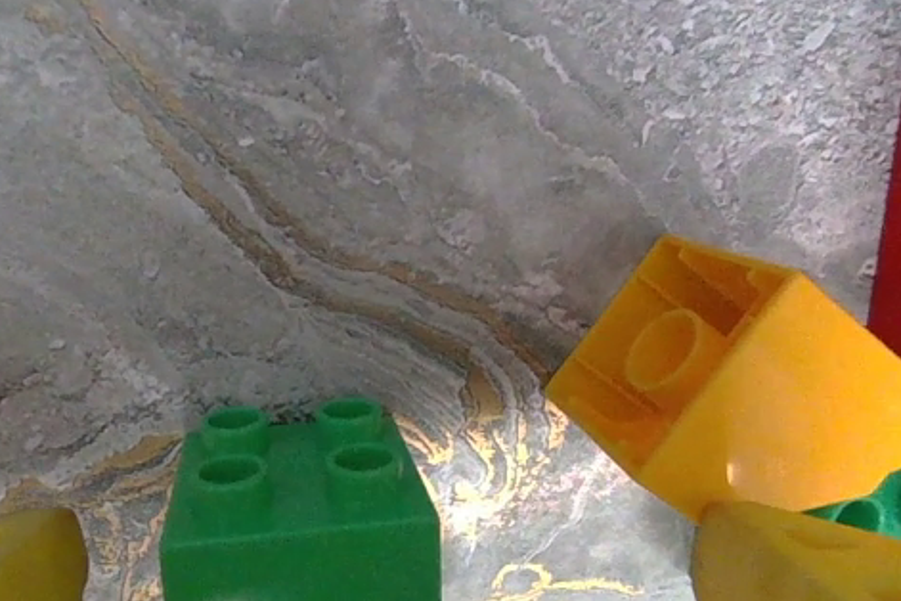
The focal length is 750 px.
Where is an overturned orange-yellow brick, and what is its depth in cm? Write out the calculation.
Location: (741, 387)
Edges: (660, 496), (829, 299)
Size in the image = √((829 - 660)² + (496 - 299)²) = 260 px
Real size ≈ 3.1 cm
Depth = focal length · real size / size in the image = 750 · 3.1 / 260 = 8.9 cm
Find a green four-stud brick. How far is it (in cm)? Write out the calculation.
Location: (303, 561)
Edges: (161, 565), (438, 559)
Size in the image = √((438 - 161)² + (565 - 559)²) = 277 px
Real size ≈ 3.1 cm
Depth = focal length · real size / size in the image = 750 · 3.1 / 277 = 8.4 cm
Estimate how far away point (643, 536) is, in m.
0.127
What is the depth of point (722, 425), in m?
0.090
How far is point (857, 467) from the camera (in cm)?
9.3
